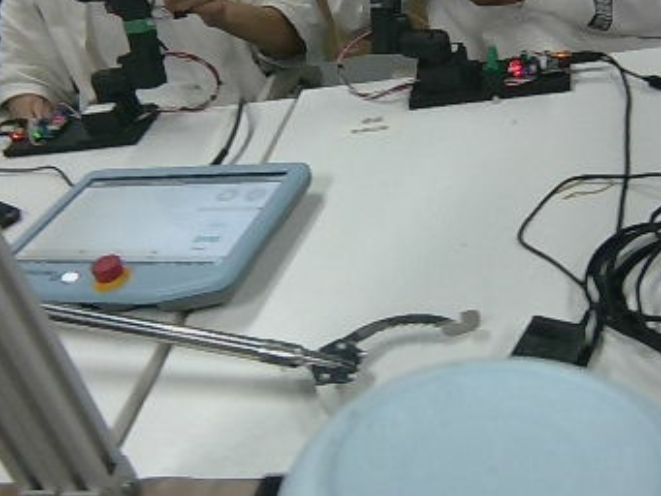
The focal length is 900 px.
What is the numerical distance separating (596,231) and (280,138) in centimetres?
44.4

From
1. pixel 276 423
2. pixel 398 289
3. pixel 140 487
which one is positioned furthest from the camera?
pixel 398 289

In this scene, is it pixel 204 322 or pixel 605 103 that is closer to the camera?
pixel 204 322

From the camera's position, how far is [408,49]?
42.32 inches

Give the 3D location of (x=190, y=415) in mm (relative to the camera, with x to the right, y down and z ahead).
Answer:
(-112, 136, 761)

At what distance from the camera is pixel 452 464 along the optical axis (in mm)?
120

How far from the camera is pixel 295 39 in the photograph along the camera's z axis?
1445 millimetres

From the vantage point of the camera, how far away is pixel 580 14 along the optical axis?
1232 millimetres

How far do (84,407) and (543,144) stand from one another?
0.586 m

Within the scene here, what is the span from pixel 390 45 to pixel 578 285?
447mm

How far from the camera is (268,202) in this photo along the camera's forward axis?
932mm

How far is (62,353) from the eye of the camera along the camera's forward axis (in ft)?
1.766

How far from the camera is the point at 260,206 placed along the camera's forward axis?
932 mm

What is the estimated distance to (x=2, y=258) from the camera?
0.492 m

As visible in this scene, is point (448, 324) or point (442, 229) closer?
point (448, 324)

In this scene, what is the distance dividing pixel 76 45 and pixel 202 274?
33.43 inches

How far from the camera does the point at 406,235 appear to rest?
88.7cm

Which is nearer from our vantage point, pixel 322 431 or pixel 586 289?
pixel 322 431

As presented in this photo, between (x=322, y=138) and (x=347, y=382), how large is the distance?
425 millimetres

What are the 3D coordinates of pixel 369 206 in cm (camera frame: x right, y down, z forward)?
(4.1, -4.4, 94.4)

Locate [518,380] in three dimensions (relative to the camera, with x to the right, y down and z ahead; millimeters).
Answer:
(28, 20, 133)

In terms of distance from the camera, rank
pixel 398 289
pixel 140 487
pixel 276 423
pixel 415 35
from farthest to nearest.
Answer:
pixel 415 35 → pixel 398 289 → pixel 276 423 → pixel 140 487

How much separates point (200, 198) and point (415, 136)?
254mm
